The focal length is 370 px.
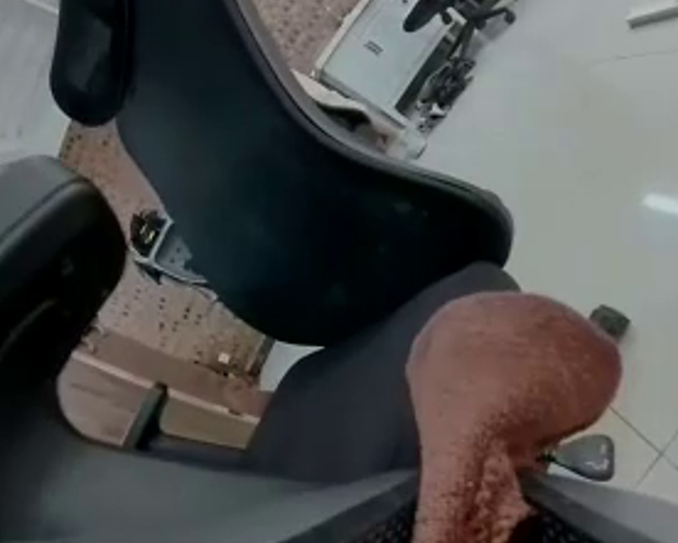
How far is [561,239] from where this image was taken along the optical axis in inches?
28.51

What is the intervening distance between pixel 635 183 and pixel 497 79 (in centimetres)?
120.9

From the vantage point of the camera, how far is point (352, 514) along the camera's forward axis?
76 millimetres

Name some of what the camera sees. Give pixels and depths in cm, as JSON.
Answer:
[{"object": "reddish cloth", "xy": [482, 465], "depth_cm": 8.2}]

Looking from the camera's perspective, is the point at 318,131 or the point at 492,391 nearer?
the point at 492,391

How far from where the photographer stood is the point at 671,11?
0.61 metres

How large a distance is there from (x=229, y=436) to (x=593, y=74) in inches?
67.49

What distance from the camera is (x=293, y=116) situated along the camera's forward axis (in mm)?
264

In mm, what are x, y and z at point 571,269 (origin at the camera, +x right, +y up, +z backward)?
(471, 8, -662)

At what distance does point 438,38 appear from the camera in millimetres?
2477

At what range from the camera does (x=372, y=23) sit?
8.170 feet

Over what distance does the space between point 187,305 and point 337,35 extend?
2.59 metres

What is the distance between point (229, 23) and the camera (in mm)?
261

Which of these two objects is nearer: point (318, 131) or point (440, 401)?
point (440, 401)

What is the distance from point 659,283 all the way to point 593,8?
126.0 centimetres

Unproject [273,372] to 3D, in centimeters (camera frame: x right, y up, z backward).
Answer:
(-56.1, -82.2, -316.3)

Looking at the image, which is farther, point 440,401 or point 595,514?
point 440,401

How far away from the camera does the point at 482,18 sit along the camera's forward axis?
1948 millimetres
